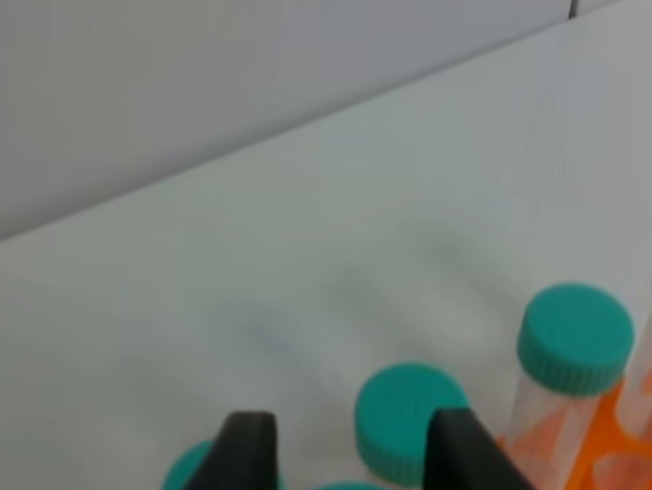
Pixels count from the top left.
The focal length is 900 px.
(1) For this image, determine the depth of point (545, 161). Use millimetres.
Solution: 471
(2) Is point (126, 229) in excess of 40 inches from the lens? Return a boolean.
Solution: False
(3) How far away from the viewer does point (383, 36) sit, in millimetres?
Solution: 506
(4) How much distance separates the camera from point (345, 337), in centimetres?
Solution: 39.1
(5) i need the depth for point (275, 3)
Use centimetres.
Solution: 45.5
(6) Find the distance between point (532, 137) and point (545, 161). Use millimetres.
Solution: 20
